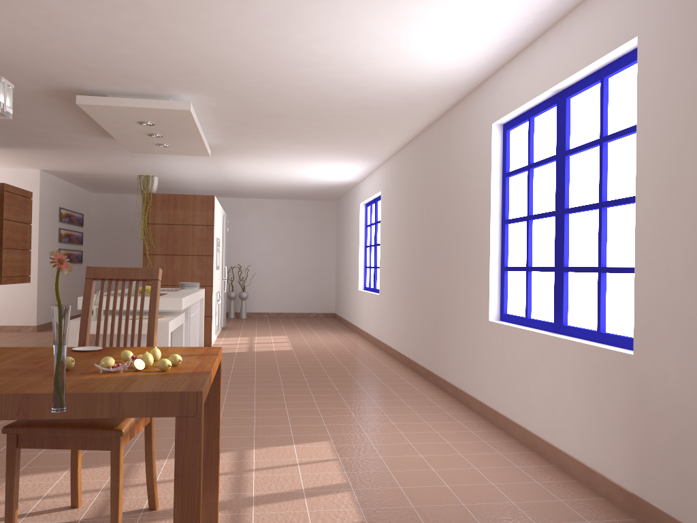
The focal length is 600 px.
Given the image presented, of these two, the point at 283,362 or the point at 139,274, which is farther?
the point at 283,362

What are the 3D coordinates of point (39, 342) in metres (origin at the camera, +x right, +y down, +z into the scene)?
(-4.15, 1.08, 8.11)

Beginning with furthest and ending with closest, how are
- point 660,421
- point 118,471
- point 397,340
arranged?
1. point 397,340
2. point 660,421
3. point 118,471

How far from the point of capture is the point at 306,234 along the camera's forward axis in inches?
508

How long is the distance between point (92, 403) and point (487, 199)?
3.44 meters

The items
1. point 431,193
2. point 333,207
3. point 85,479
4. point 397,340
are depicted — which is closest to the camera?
point 85,479

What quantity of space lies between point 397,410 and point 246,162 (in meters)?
4.82

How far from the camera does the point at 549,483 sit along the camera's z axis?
10.0 ft

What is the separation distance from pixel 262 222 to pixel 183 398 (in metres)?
11.3

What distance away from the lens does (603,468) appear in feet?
9.56

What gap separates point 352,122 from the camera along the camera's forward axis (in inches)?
232

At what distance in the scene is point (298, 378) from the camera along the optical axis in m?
5.79

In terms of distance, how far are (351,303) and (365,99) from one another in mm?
6016

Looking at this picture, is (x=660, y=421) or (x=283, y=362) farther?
(x=283, y=362)

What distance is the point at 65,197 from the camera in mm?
10503

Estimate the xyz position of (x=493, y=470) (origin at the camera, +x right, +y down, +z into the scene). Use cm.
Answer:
(78, 112, 325)

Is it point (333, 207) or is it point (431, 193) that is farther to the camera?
point (333, 207)

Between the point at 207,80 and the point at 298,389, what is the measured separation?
267cm

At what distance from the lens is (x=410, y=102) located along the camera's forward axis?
5.16 meters

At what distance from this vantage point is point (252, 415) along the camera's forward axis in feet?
14.3

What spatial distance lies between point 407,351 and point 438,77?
3.25m

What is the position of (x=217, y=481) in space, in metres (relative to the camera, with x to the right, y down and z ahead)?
(-0.53, 0.90, 2.45)

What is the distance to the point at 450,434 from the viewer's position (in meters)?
3.93
